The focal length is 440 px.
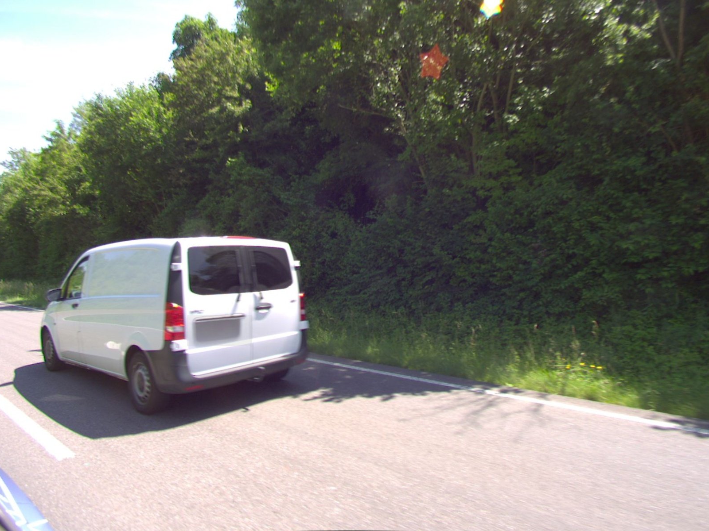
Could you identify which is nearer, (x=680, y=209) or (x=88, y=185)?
(x=680, y=209)

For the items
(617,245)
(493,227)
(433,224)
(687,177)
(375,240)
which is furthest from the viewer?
(375,240)

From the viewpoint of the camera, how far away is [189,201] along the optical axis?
2037 centimetres

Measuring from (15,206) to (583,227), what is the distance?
43917 mm

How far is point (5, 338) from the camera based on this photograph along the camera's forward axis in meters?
10.2

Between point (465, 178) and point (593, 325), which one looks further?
point (465, 178)

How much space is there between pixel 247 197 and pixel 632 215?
12.8 meters

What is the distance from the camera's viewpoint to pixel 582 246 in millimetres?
8845

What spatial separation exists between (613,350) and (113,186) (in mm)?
24601

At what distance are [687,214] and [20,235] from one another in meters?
46.5

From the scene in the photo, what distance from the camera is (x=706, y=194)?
25.3 ft

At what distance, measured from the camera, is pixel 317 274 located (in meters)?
3.26

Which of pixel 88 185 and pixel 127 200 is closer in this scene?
pixel 127 200

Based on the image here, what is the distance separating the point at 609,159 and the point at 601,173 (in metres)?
0.36

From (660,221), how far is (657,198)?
1.51ft

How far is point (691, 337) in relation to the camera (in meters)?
7.37

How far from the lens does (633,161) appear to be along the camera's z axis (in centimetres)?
823

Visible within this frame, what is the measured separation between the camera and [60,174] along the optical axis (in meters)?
28.5

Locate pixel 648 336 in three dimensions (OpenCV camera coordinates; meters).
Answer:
(5.12, 1.21, 7.73)

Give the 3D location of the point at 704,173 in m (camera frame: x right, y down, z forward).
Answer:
(6.21, -1.58, 7.86)

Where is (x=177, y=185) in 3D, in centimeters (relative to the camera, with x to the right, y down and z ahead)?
(-790, -350, 1972)

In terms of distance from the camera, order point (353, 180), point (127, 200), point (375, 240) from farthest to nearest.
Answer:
point (127, 200) > point (353, 180) > point (375, 240)

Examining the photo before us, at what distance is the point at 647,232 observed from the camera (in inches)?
323
